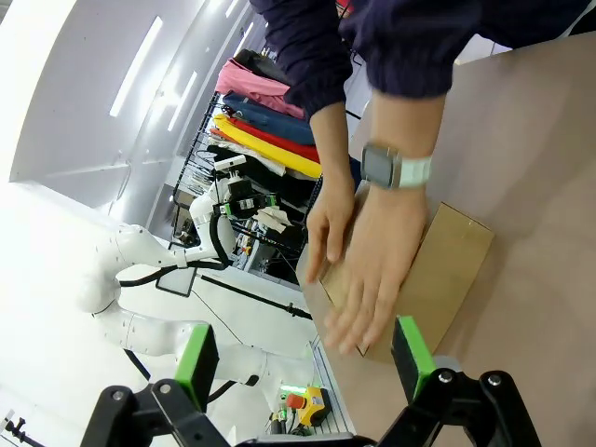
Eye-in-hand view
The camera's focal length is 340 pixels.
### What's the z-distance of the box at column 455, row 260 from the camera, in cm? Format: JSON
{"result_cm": 32.4}

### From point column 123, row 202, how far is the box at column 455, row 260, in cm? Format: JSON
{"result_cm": 477.1}

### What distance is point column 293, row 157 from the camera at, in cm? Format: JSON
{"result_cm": 187.2}

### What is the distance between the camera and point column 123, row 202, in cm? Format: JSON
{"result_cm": 429.1}

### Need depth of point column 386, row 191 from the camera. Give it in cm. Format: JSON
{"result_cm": 31.4}

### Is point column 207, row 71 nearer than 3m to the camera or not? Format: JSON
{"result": false}

